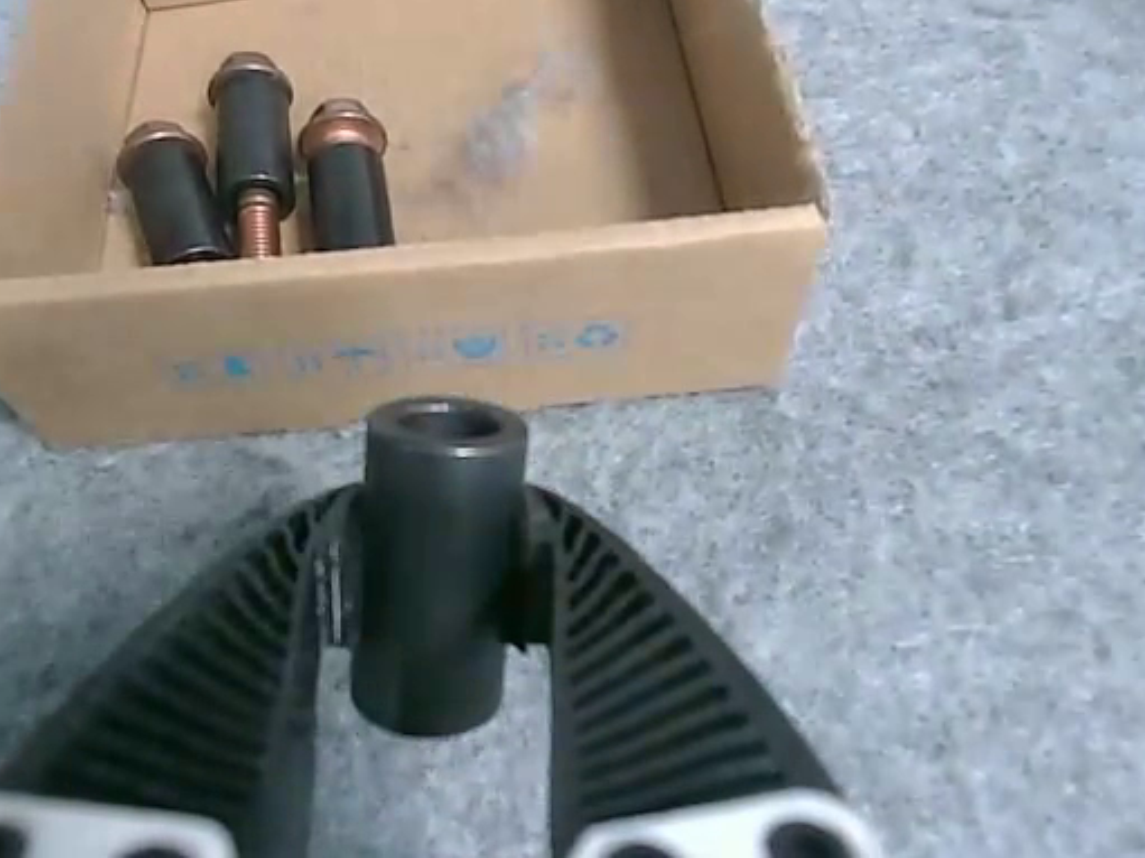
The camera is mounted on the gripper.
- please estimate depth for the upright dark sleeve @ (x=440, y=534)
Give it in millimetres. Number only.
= 118
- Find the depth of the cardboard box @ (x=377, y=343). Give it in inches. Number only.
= 7.2
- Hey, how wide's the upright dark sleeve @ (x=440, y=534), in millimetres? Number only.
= 20
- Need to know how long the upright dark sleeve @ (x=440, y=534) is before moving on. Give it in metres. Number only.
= 0.042
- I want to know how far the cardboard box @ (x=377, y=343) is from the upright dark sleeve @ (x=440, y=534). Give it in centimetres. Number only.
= 7.0
